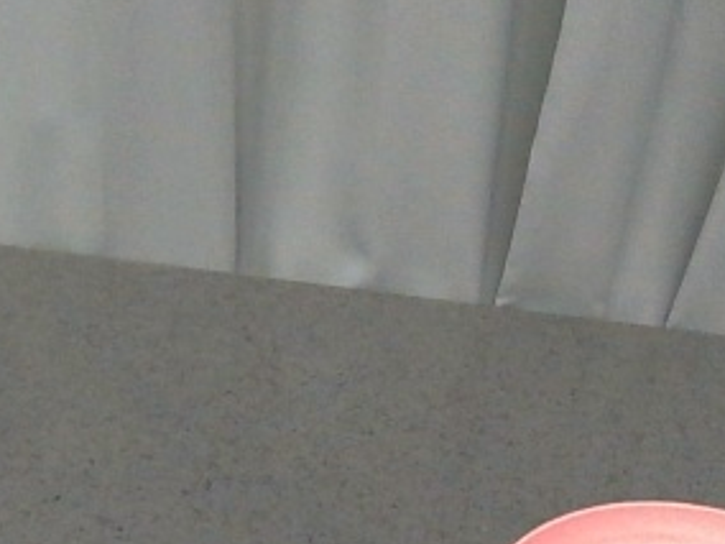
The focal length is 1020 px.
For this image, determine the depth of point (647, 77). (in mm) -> Depth: 686 mm.
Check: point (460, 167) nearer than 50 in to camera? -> yes
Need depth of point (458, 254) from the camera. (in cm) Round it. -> The depth is 77 cm.
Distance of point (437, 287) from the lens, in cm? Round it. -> About 78 cm from the camera.
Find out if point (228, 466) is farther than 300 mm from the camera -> yes
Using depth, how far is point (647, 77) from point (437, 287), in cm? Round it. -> Just about 21 cm.
